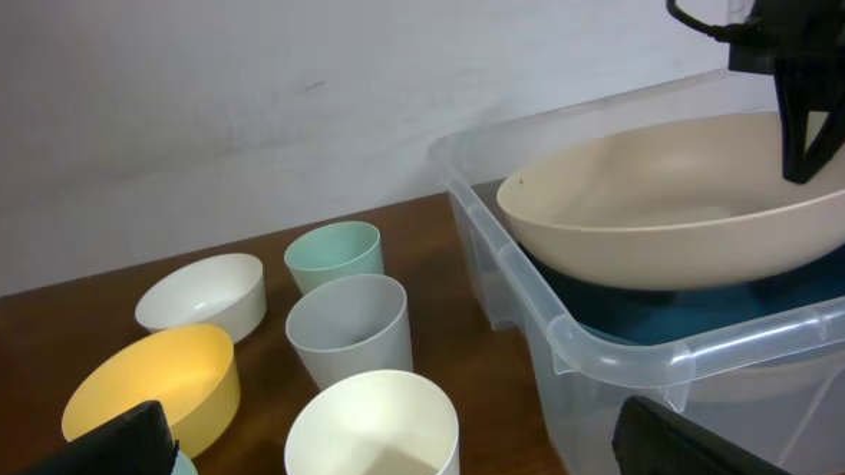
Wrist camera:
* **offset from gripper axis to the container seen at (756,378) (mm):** 125 to the right, 35 down
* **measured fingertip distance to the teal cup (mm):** 311
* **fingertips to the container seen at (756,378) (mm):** 141
